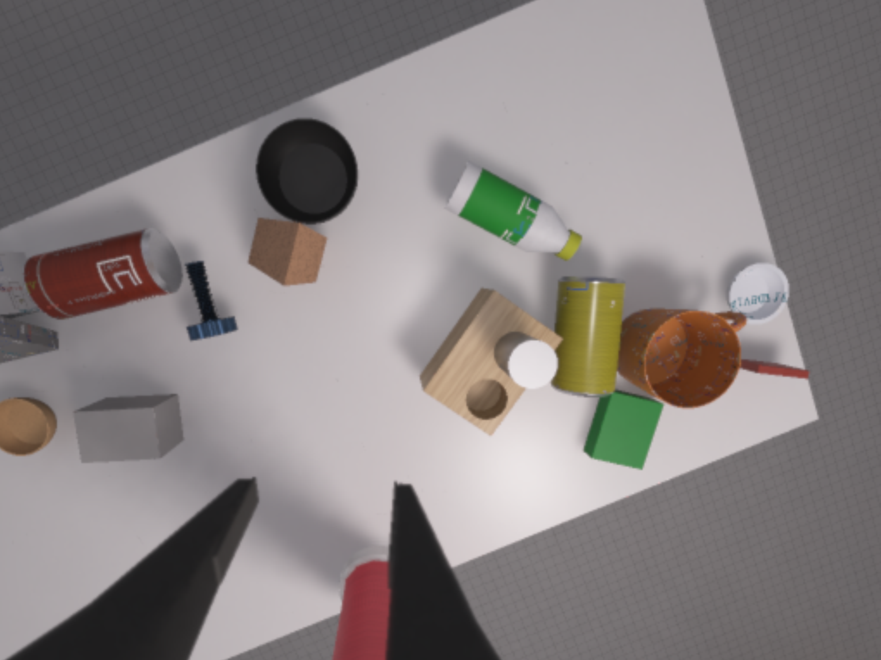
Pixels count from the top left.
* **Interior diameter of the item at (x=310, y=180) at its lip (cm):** 10 cm
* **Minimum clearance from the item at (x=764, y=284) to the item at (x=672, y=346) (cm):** 2 cm
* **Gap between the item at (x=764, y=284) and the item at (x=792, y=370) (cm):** 4 cm
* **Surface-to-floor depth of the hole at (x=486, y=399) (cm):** 3 cm
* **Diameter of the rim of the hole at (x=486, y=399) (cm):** 4 cm
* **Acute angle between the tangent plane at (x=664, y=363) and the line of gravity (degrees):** 90 deg
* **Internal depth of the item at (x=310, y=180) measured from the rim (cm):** 3 cm
